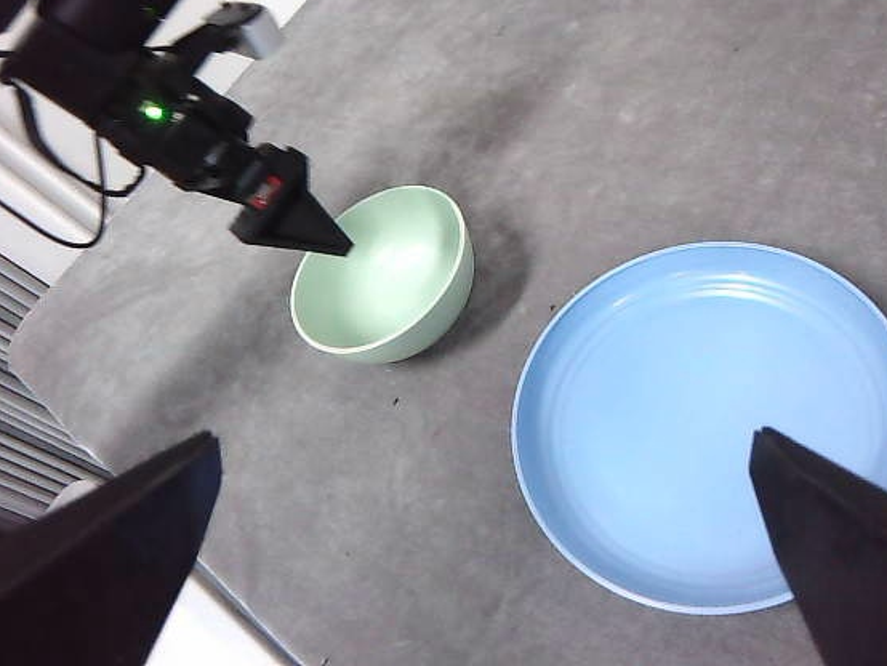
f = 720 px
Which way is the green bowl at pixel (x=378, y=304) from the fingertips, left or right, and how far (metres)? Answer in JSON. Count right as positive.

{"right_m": -0.077}

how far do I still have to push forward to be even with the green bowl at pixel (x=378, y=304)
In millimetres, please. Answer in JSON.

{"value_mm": 378}

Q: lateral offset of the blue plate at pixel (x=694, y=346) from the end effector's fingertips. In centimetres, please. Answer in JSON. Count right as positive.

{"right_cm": 11.6}

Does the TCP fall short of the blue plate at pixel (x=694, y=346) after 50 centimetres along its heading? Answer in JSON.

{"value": false}

